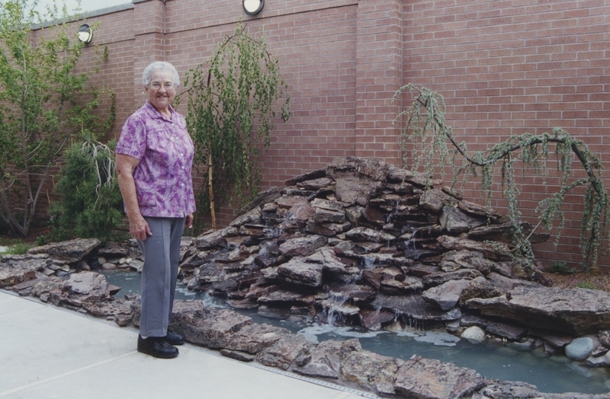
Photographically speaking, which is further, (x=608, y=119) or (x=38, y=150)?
(x=38, y=150)

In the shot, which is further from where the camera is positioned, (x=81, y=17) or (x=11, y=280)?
(x=81, y=17)

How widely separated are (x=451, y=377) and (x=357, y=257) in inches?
102

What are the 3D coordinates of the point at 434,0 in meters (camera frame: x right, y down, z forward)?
(1.53, -2.36, 6.89)

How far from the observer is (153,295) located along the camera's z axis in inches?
141

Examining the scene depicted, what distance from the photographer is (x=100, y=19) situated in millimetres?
10555

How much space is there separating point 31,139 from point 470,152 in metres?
8.09

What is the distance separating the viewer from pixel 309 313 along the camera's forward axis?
5.23 meters

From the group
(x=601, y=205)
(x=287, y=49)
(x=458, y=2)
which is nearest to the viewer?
(x=601, y=205)

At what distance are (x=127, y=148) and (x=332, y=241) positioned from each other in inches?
118

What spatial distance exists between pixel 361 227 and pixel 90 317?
2.85 metres

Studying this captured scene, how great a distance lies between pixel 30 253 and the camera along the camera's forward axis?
23.7ft

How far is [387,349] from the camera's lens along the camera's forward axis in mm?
4336

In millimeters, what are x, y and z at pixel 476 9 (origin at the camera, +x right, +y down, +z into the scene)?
(1948, -2155, 6598)

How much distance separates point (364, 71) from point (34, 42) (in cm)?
795

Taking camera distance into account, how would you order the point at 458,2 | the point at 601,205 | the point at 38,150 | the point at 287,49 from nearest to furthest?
the point at 601,205
the point at 458,2
the point at 287,49
the point at 38,150

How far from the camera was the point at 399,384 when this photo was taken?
3.03 metres

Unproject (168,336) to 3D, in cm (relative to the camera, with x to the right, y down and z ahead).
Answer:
(-90, 91, 384)

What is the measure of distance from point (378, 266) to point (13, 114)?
807cm

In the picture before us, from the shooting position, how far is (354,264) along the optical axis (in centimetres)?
562

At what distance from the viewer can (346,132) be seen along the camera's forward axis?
7629mm

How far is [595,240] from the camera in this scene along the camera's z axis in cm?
554

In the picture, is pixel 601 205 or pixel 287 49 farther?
pixel 287 49
